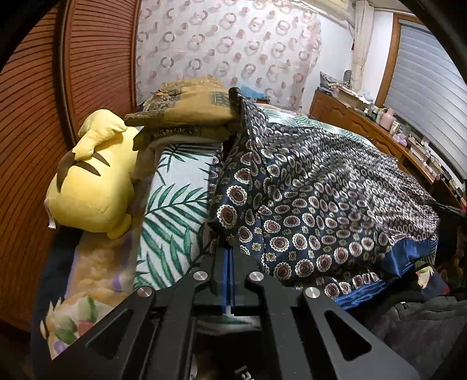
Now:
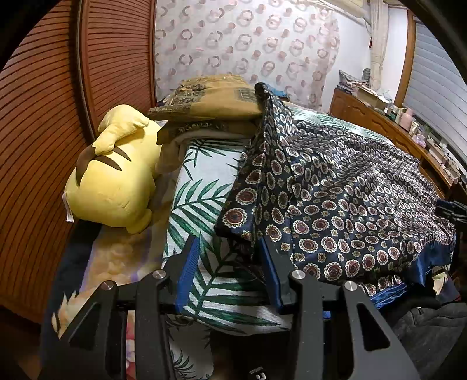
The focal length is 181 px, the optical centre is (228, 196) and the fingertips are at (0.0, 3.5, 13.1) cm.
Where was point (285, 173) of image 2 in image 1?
[261, 174]
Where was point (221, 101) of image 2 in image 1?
[195, 106]
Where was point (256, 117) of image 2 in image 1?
[228, 121]
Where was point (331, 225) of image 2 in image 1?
[302, 222]
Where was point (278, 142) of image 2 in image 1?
[254, 143]
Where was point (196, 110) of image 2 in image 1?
[170, 116]
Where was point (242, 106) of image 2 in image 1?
[215, 111]
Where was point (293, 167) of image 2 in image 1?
[269, 168]
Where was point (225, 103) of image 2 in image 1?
[199, 107]
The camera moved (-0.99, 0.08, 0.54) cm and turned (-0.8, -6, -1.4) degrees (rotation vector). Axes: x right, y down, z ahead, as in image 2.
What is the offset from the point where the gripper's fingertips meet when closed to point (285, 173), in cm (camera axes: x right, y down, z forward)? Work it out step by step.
In image 1: (261, 174)
Lens distortion: too large to triangulate
Depth by eye ≈ 15.8 cm
Right of the camera = (x − centre x) × depth / focal length = (285 − 228) × 15.8 / 181 = 5.0 cm
Down from the camera = (y − centre y) × depth / focal length = (173 − 196) × 15.8 / 181 = -2.0 cm
Offset = (right, down, depth) − fingertips = (5.0, -2.0, 15.8) − (0.0, 3.5, 13.1) = (5.0, -5.5, 2.7) cm
Between the fingers? no
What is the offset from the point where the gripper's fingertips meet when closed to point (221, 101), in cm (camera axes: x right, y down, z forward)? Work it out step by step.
In image 1: (195, 106)
Lens distortion: too large to triangulate
Depth by eye ≈ 21.5 cm
Right of the camera ≈ -0.9 cm
Down from the camera ≈ -12.4 cm
Offset = (right, down, depth) − fingertips = (-0.9, -12.4, 21.5) − (0.0, 3.5, 13.1) = (-0.9, -15.9, 8.4) cm
Between the fingers? no
